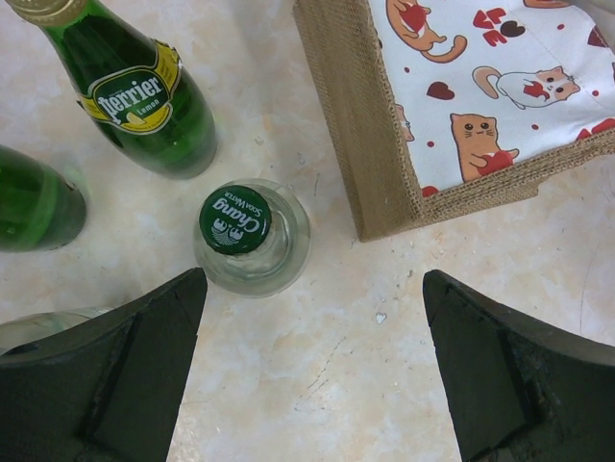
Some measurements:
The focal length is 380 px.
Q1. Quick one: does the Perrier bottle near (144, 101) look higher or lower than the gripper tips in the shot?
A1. Higher

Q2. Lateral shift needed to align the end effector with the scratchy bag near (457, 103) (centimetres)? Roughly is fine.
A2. 8cm right

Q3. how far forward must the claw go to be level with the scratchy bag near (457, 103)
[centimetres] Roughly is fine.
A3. 10cm

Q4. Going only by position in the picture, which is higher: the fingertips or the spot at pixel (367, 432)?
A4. The fingertips

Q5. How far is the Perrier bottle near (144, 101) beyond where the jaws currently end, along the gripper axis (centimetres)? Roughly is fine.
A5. 9cm

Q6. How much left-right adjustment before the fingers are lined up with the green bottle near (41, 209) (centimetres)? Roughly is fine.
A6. 18cm left

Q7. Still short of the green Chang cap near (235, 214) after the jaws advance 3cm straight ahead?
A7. No

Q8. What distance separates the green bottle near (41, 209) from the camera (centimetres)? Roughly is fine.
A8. 24cm

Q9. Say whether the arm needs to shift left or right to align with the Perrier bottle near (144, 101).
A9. Left

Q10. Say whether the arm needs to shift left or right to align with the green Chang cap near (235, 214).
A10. Left

